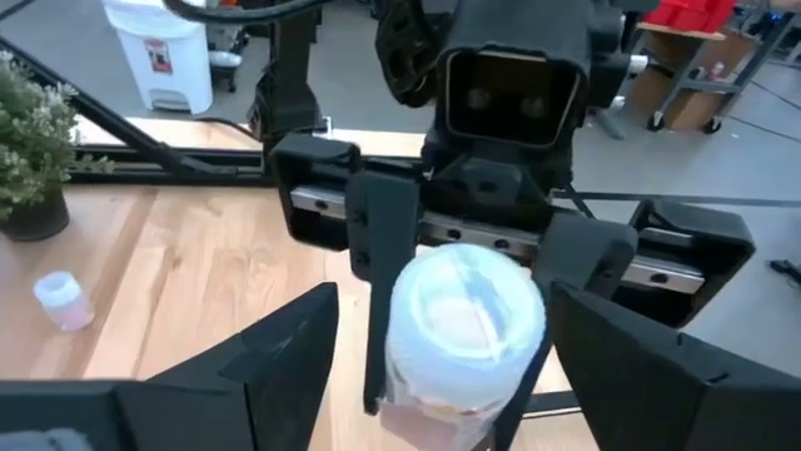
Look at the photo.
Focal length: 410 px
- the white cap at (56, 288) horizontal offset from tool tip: left: 344 millimeters
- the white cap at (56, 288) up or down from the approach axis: down
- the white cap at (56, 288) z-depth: 386 millimeters
